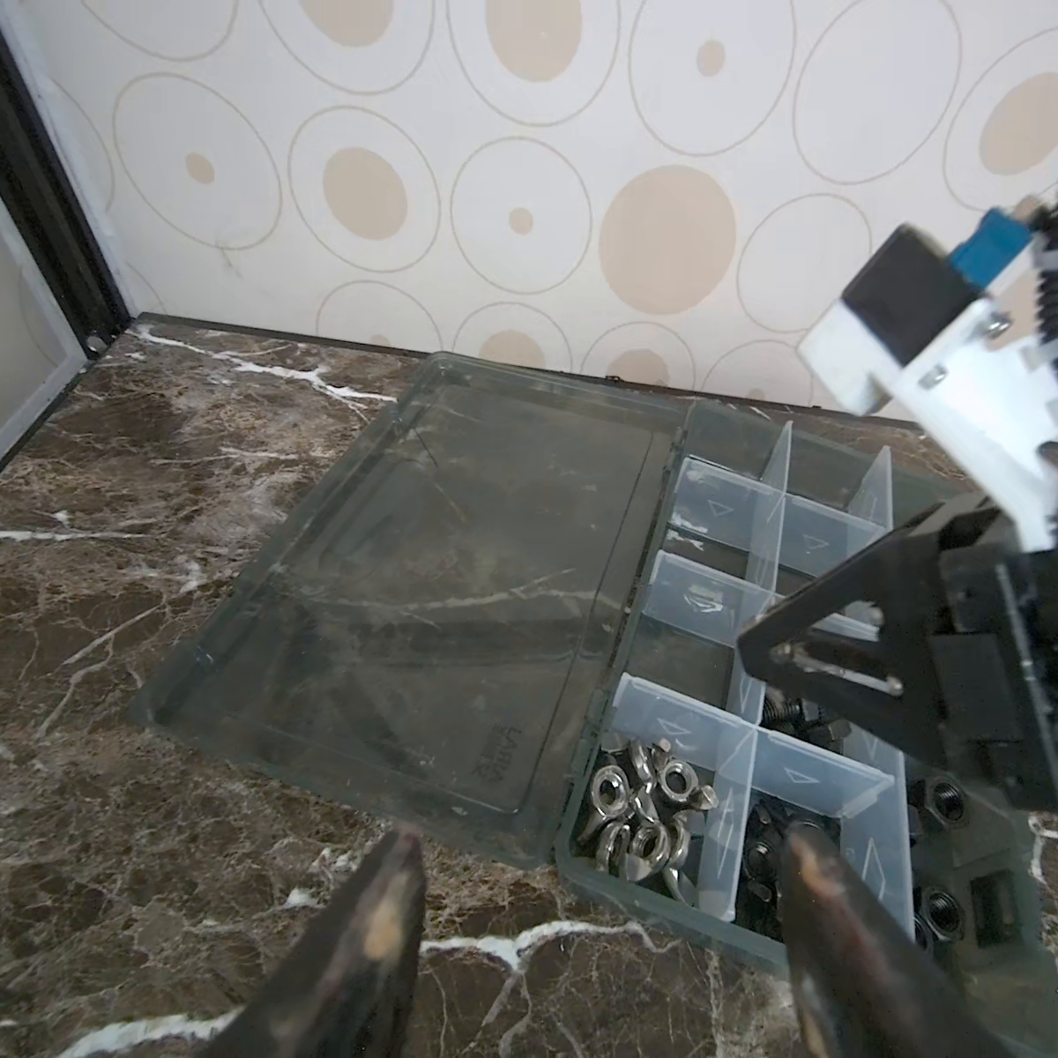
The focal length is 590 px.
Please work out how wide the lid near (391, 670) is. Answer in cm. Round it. 21 centimetres
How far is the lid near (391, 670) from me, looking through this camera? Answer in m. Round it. 0.31 metres
